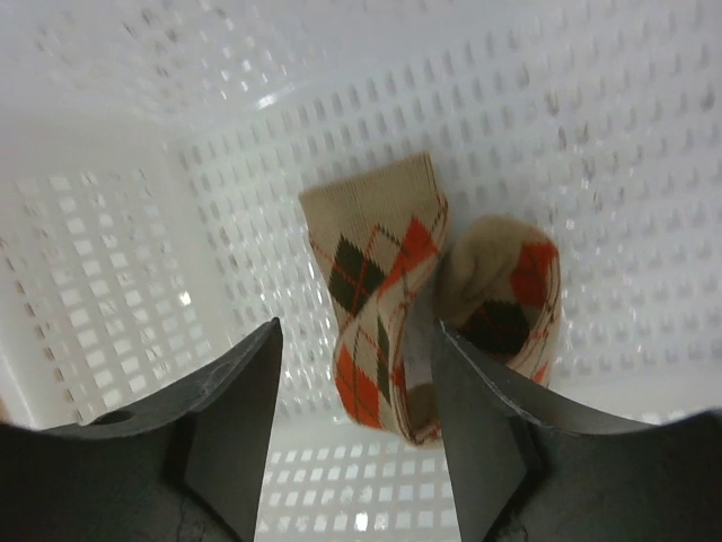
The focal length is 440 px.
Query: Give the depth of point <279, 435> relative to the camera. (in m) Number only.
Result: 0.279
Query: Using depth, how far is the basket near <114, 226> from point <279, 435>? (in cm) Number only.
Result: 15.7
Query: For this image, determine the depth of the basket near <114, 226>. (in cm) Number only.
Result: 22.3
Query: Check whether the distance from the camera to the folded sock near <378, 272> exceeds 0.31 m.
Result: no
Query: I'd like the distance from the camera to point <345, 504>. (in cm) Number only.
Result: 21.7
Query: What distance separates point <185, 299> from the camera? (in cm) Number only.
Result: 25.2
